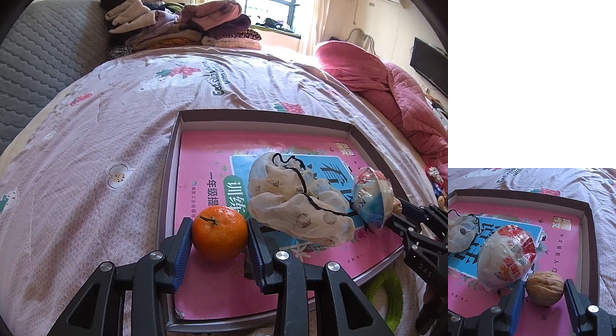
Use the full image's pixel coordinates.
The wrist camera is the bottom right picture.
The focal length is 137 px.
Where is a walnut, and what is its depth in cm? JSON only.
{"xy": [545, 287], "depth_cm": 10.8}
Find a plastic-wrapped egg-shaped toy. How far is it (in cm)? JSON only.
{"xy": [507, 256], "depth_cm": 11.0}
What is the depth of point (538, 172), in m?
0.407
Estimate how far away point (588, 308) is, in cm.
7.5
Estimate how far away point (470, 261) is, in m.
0.155
